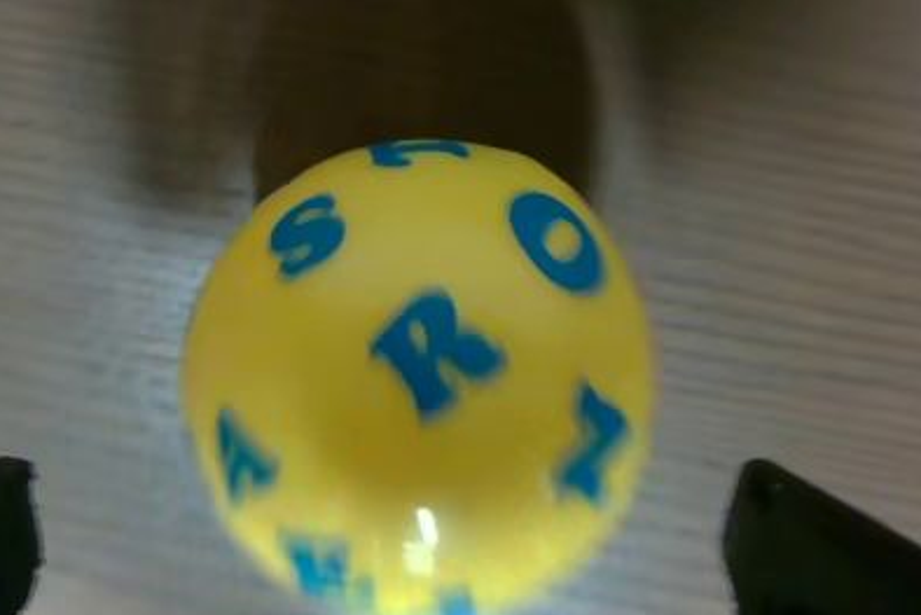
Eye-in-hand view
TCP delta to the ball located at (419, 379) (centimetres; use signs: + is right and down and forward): [+0.6, -2.4, -0.7]
